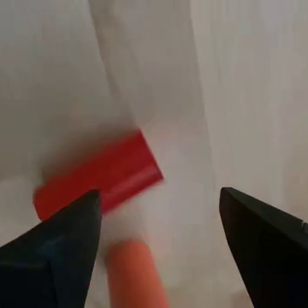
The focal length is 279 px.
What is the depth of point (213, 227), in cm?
17.8
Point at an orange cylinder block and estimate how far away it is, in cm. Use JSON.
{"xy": [136, 274], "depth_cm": 15.8}
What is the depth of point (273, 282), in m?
0.07
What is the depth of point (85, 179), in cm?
13.6
